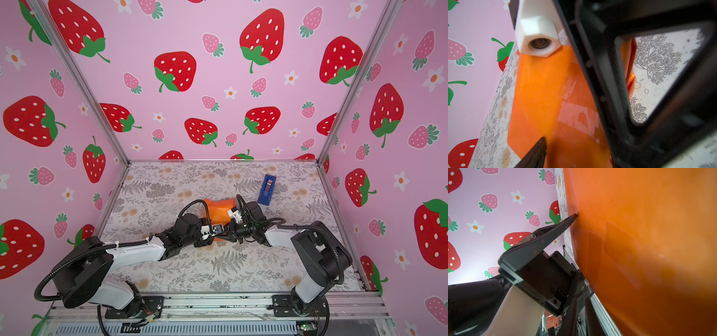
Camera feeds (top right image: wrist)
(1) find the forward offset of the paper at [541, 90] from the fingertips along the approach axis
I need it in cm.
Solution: 3.9 centimeters
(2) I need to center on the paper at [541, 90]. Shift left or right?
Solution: Left
